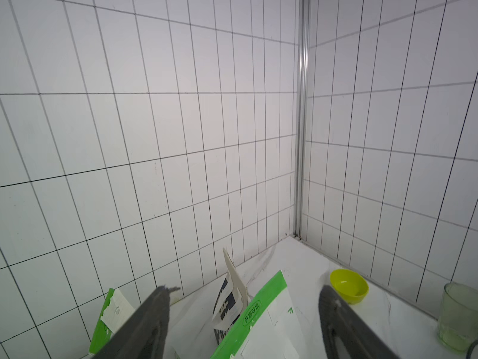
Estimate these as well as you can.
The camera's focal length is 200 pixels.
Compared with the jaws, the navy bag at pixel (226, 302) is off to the left.
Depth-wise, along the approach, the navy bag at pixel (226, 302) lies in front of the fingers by 0.239 m.
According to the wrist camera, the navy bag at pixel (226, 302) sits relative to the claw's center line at 0.366 m down.
